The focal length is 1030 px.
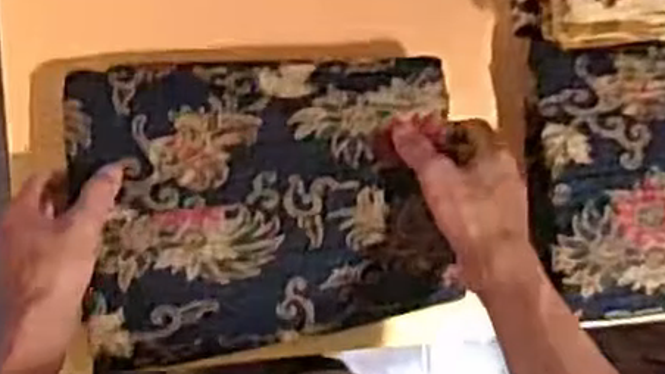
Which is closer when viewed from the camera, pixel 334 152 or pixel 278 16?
pixel 334 152

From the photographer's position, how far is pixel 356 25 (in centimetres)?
78.5

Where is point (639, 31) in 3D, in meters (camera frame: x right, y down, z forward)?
(0.202, -0.103, 0.698)

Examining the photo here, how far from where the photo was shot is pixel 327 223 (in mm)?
681

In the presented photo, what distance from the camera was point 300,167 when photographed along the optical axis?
684mm

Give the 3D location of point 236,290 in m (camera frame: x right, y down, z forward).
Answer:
(-0.064, 0.069, 0.676)

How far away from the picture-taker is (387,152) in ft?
2.273

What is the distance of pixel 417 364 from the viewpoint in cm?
148.5

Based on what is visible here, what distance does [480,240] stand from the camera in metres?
0.606

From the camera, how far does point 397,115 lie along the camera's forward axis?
2.292 ft

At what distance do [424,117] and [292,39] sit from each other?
14.0 cm

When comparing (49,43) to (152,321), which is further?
(49,43)

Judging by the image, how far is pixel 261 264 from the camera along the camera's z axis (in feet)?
2.217

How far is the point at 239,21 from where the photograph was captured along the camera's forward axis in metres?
0.780

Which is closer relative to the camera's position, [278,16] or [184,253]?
[184,253]

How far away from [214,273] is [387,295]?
118mm

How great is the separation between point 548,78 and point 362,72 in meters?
0.137

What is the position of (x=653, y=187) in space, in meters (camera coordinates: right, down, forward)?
(0.218, 0.001, 0.720)

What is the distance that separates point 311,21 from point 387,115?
13.0 centimetres

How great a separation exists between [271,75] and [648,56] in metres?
0.266

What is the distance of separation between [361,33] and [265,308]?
23.1cm
